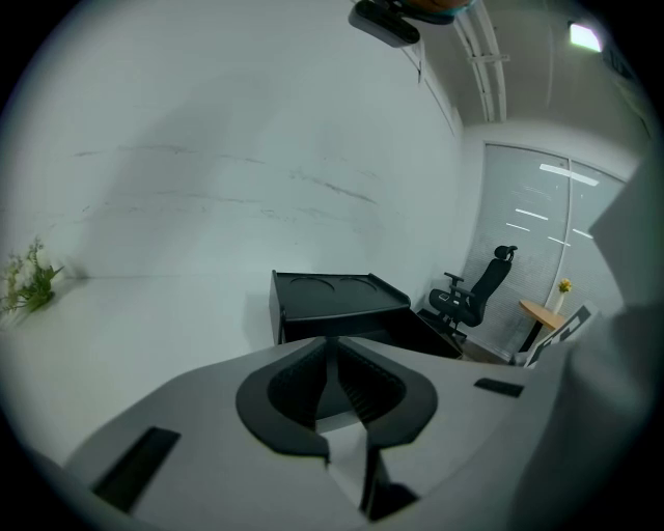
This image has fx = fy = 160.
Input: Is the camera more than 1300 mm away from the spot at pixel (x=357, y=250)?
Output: no
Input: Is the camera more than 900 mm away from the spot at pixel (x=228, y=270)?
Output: no
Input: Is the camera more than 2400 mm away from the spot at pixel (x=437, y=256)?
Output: no
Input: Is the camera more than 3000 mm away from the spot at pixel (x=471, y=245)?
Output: no
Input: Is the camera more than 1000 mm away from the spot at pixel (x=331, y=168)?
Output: no
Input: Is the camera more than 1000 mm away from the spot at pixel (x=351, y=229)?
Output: no
